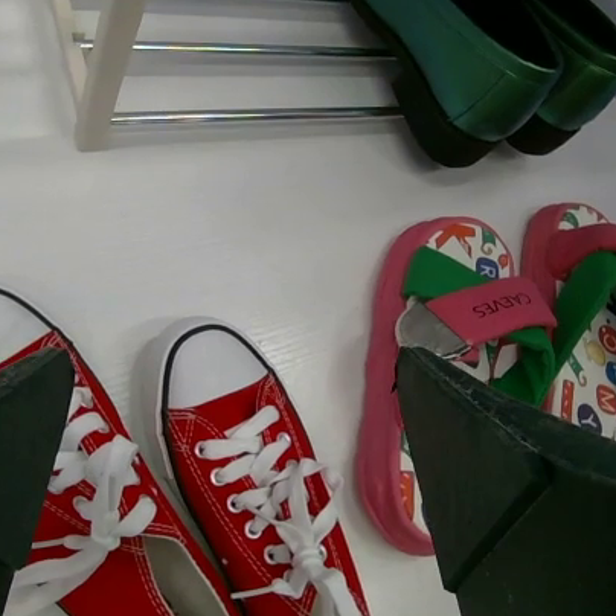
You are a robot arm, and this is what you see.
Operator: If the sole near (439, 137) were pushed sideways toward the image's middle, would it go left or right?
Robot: left
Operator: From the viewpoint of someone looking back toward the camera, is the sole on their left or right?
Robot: left
